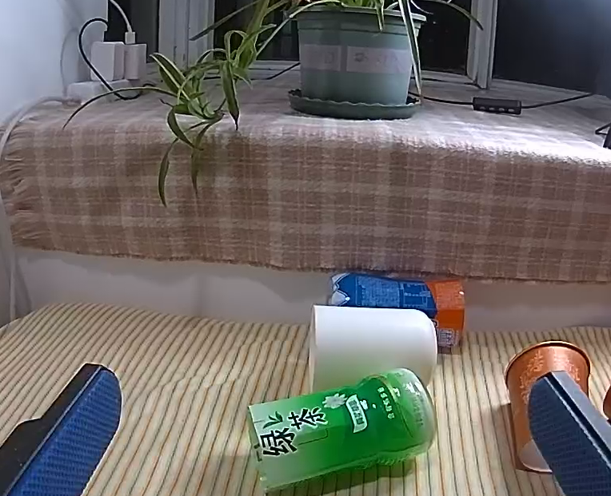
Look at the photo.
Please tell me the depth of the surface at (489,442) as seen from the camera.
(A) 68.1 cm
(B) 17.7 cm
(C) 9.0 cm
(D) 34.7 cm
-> D
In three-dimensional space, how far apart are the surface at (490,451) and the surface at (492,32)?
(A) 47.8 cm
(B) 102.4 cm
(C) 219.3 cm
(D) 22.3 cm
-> B
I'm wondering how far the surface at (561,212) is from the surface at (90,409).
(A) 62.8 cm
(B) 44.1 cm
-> B
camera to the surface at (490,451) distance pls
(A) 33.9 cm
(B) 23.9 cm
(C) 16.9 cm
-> A
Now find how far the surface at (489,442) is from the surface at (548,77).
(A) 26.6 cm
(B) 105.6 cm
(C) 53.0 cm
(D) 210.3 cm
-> B
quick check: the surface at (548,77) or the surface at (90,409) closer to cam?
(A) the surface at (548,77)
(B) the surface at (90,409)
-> B
